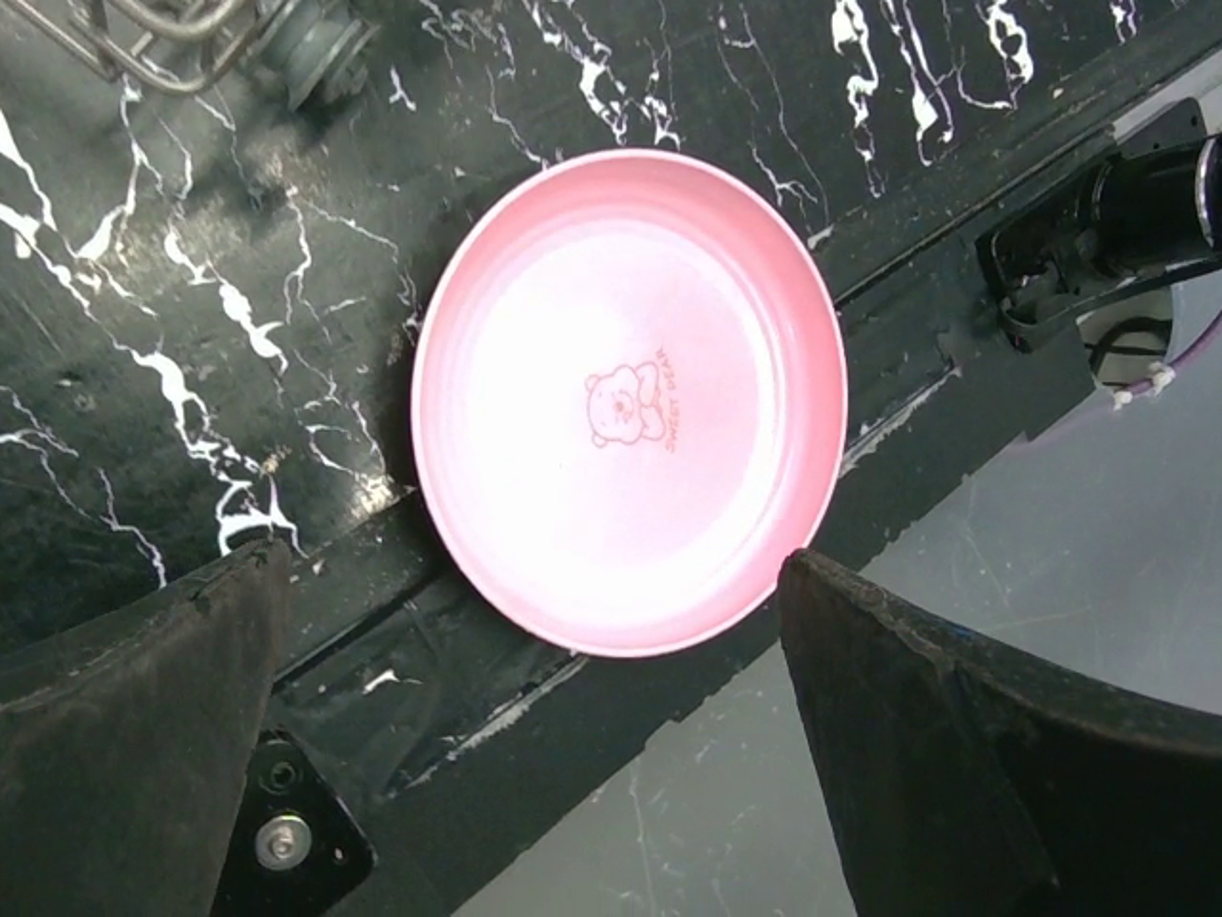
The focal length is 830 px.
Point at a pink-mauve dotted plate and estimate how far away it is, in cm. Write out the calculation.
Location: (627, 392)
Opposite edges: (630, 149), (630, 656)
Size in pixels = 656 - 149 = 507 px
Actual size: about 19.8 cm
Distance from the camera = focal length * actual size / size in pixels = 830 * 19.8 / 507 = 32.4 cm
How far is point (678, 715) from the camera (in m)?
0.372
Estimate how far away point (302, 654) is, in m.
0.309
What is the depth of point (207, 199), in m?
0.283
